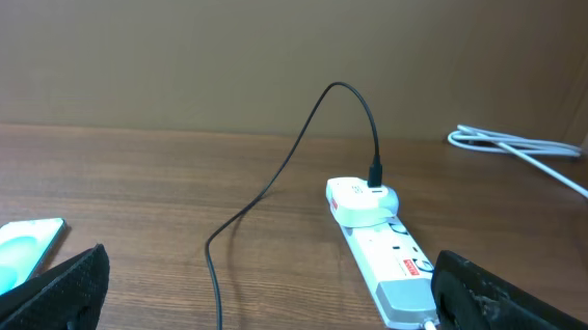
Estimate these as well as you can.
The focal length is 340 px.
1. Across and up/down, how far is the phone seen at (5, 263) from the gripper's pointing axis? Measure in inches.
You'd move 10.3 in to the left and 6.8 in down.
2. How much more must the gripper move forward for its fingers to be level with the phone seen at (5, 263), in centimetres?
Approx. 17.5 cm.
